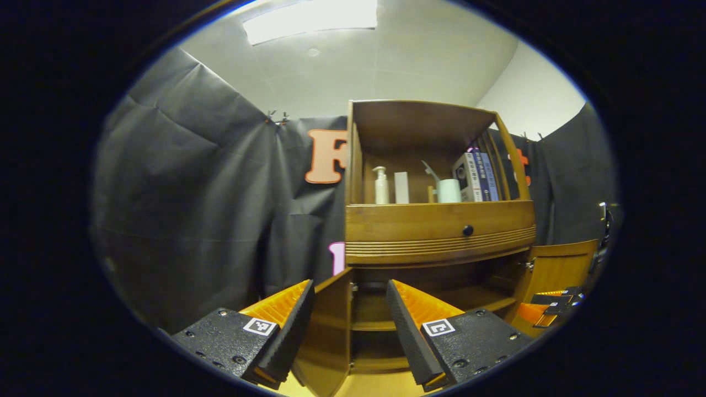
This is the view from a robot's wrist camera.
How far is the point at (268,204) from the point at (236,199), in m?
0.160
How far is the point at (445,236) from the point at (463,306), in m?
0.337
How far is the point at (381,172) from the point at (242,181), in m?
0.541
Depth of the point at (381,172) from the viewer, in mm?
642
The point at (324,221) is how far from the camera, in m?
0.775
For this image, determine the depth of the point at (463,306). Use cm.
38.2
